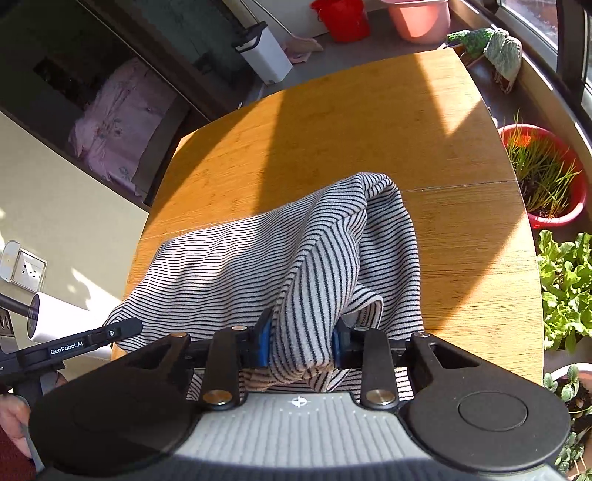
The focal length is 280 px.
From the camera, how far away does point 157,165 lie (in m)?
1.574

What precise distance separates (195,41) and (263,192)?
6.180 ft

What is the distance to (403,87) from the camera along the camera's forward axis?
30.0 centimetres

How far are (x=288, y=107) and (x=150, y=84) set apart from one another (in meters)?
1.740

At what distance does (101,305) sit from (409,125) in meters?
0.882

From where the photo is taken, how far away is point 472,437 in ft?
0.135

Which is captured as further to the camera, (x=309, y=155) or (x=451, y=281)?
(x=309, y=155)

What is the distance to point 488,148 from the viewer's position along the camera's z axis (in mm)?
220

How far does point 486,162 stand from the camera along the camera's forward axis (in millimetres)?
217

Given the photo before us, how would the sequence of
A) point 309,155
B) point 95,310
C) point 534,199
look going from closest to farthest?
point 309,155, point 534,199, point 95,310

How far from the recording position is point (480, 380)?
2.29 inches

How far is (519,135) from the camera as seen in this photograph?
55.4 centimetres

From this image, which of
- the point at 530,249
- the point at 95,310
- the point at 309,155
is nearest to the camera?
the point at 530,249

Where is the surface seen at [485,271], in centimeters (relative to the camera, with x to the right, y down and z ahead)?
(15.3, 1.5, 19.1)

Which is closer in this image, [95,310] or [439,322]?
[439,322]

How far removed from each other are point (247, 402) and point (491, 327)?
0.201 meters

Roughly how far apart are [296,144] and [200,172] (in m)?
0.193

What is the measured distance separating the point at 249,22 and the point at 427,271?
2.016 metres

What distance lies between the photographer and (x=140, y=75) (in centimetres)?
135.5

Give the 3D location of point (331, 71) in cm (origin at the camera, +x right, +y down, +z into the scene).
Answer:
(17.4, -97.7, 125.0)

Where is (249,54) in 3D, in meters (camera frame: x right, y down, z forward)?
(-0.279, -1.135, 1.265)

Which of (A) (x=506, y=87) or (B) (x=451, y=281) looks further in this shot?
(A) (x=506, y=87)

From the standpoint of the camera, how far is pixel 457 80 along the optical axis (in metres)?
0.265
